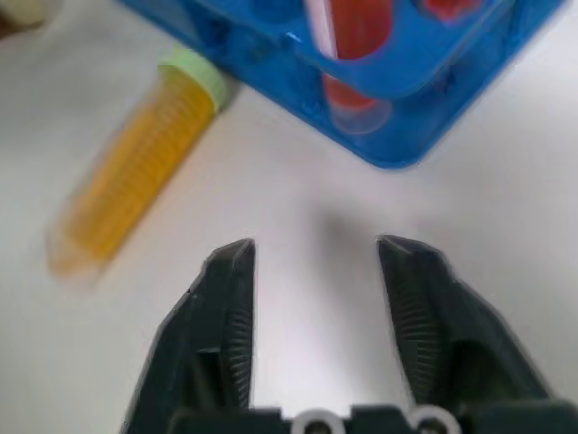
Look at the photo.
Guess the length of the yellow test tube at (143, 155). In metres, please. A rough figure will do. 0.12 metres
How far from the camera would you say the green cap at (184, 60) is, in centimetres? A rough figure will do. 19 centimetres
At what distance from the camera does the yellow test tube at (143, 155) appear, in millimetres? 185 millimetres
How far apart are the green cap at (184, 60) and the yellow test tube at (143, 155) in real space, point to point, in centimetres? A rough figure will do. 5 centimetres
